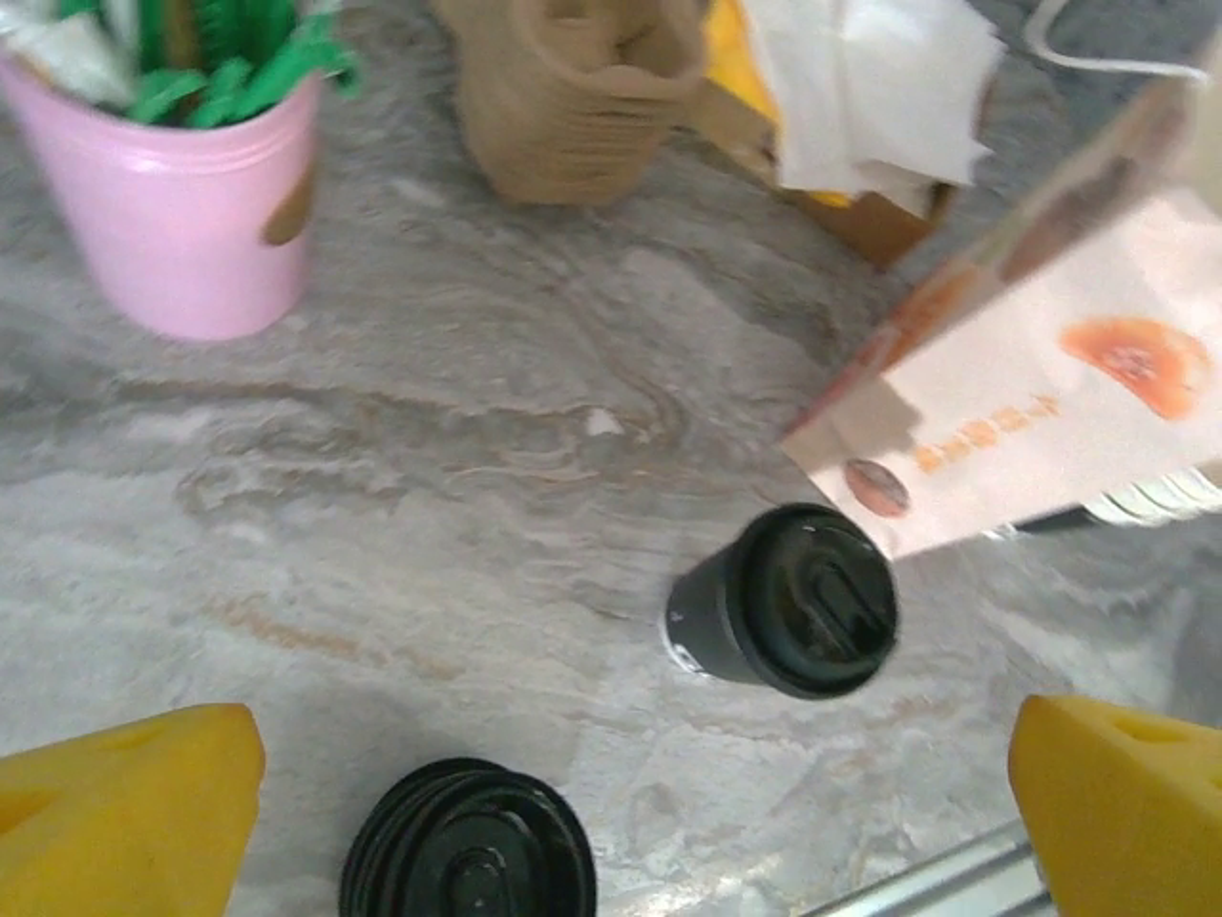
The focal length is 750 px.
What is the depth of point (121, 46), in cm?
22.1
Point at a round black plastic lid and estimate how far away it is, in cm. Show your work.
Position in the image: (821, 616)
Endpoints: (806, 510), (832, 693)
Size in pixels = √((832 − 806)² + (693 − 510)²) = 185 px
Actual size ≈ 8.0 cm
Depth = focal length × actual size / size in pixels = 750 × 8.0 / 185 = 32.4 cm
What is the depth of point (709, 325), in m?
0.505
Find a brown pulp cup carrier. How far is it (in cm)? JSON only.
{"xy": [575, 86], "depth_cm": 35.0}
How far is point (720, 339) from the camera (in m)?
0.505
